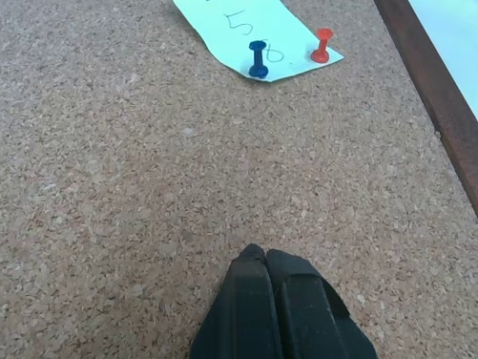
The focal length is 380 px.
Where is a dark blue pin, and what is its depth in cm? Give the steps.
Location: (259, 70)
Opposite edges: (258, 40), (258, 77)
Apparent size = 77 - 40 = 37 px
Physical size ≈ 1.3 cm
Distance = focal length * physical size / apparent size = 380 * 1.3 / 37 = 13.4 cm
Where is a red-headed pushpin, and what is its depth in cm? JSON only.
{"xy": [321, 55], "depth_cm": 15.9}
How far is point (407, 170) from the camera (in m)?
0.131
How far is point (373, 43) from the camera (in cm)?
17.5
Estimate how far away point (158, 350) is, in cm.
9.0
